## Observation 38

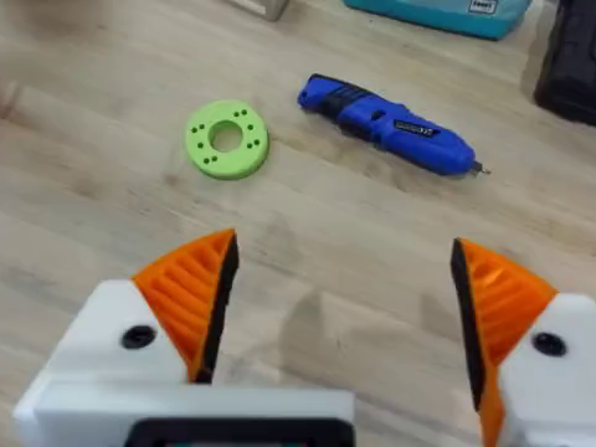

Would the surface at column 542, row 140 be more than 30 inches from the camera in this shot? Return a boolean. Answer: False
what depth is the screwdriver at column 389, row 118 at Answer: 19 inches
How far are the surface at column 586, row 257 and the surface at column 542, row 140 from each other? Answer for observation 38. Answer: 6 inches
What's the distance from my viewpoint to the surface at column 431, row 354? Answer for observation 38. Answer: 18 inches
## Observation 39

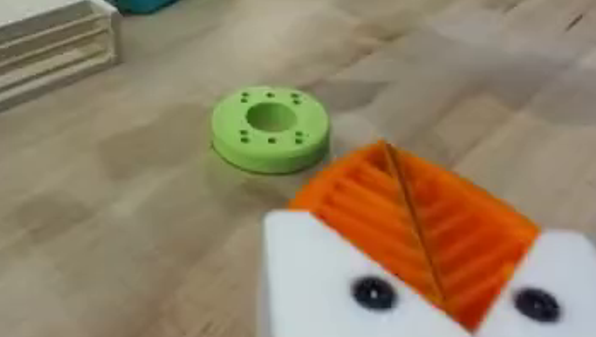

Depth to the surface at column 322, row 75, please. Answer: 21 inches
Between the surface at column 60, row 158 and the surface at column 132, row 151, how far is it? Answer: 2 inches
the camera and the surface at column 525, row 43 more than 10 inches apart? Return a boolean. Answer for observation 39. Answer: True
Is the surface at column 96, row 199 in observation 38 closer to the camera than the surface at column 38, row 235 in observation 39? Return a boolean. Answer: False
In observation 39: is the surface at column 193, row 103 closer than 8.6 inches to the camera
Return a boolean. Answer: False
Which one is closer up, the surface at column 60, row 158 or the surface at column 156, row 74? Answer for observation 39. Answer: The surface at column 60, row 158
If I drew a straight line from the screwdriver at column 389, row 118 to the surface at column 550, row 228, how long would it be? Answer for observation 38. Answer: 9 inches
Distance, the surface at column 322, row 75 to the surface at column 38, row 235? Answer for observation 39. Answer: 11 inches
